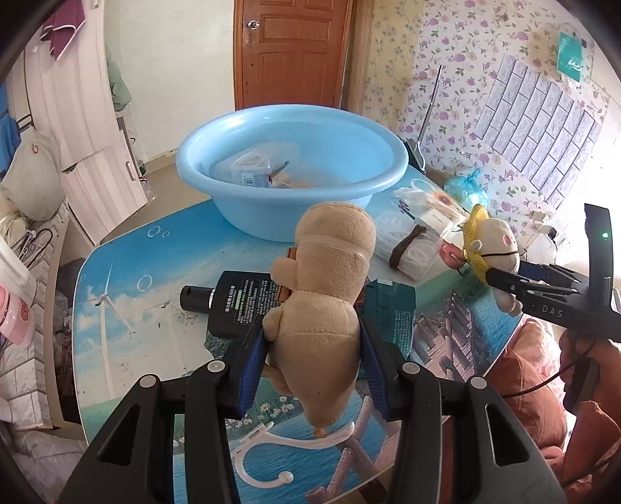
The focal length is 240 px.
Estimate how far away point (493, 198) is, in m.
1.067
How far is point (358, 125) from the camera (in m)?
0.290
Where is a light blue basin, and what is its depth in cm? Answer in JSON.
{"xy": [348, 145], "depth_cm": 30.8}
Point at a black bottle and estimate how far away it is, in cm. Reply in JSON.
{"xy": [240, 296], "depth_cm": 18.3}
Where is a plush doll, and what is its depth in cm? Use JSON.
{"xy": [313, 331], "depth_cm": 9.7}
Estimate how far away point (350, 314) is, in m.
0.105
